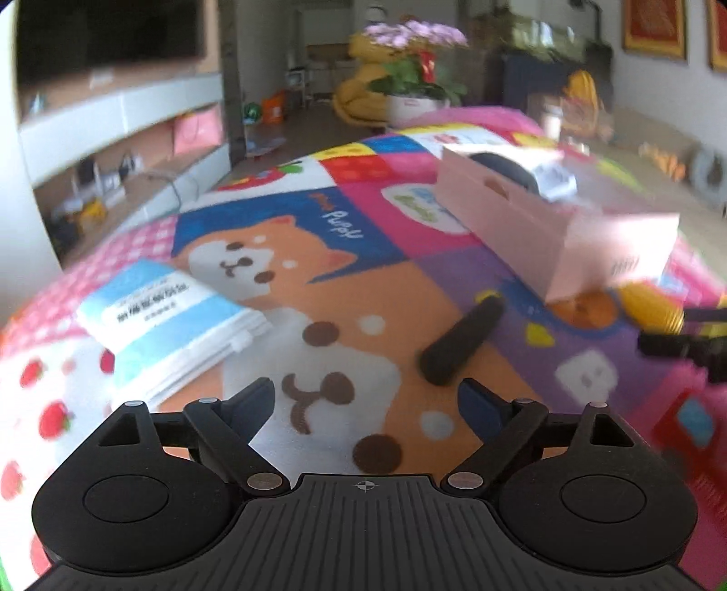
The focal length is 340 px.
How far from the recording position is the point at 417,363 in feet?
0.613

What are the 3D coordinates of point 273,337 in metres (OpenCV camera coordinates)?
(-0.056, 0.023, 0.203)

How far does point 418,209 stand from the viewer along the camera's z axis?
35.3 cm

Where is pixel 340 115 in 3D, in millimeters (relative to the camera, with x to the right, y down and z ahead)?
(-145, -1107, 1826)

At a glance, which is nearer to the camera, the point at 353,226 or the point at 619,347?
the point at 619,347

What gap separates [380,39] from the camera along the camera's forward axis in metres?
1.005

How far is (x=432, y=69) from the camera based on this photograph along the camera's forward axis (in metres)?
1.054

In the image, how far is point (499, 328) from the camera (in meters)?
0.207

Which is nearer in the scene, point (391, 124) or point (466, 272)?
point (466, 272)

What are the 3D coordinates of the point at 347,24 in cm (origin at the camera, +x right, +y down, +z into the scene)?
(-27.0, -450.1, 421.7)

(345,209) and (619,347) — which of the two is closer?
(619,347)

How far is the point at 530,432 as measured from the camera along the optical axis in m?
0.076

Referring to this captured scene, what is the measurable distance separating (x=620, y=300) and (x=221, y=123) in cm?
239.8

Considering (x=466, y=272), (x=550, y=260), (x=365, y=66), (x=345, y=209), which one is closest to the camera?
(x=550, y=260)

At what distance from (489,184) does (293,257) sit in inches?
6.93

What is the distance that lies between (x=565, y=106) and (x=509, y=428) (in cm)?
224.9

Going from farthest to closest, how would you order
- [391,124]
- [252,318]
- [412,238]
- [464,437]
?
[391,124]
[412,238]
[252,318]
[464,437]

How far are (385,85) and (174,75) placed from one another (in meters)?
1.330

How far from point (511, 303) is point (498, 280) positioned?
28mm

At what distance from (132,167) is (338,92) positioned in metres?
1.266

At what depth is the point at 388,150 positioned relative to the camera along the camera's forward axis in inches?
20.26

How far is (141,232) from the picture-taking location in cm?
31.5

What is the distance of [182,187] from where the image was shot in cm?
149.9
